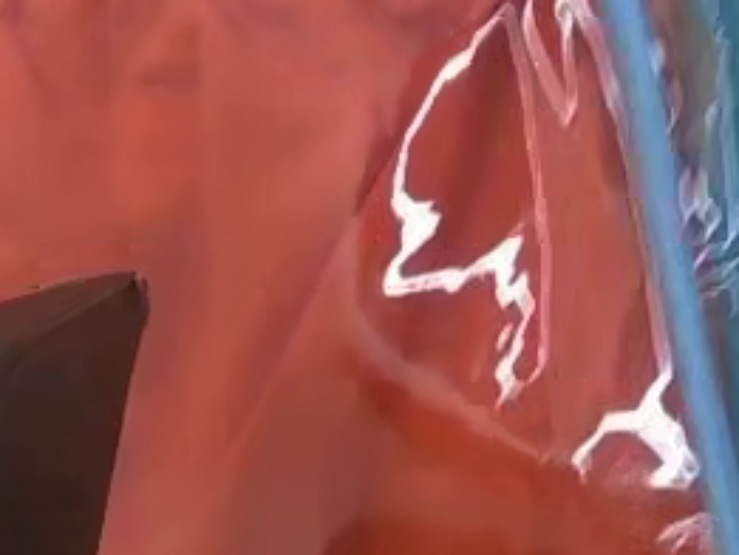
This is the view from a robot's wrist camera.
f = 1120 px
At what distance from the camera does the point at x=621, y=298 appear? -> About 104mm.
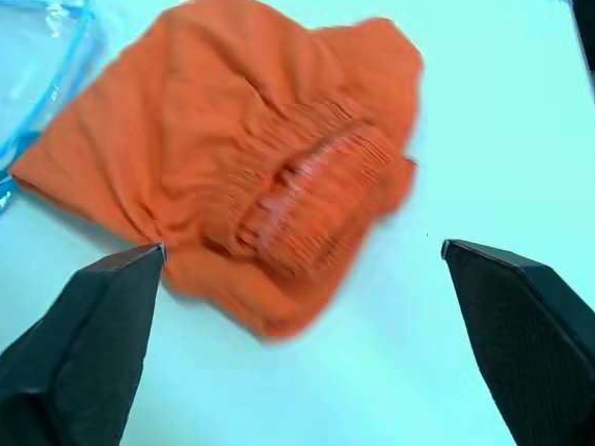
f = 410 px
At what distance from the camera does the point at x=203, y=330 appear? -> About 212mm.
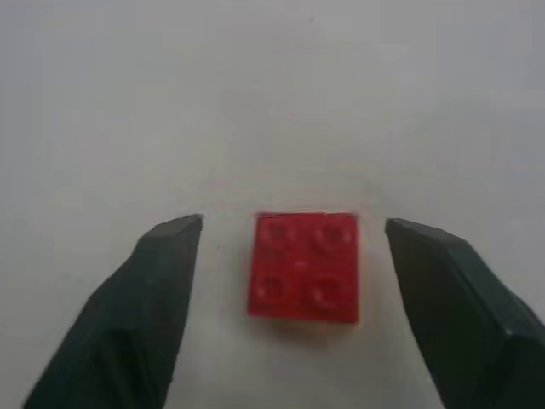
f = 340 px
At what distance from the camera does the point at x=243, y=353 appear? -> About 98mm.
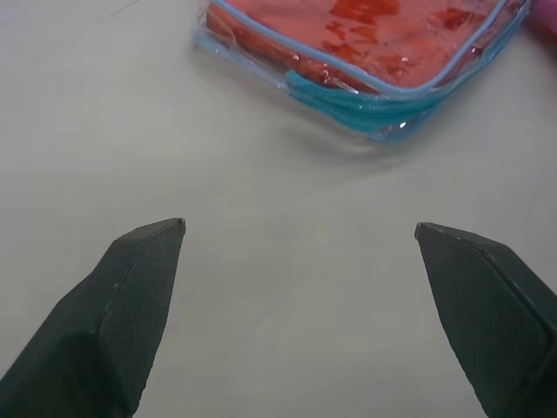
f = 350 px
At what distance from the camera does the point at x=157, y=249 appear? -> About 81mm.
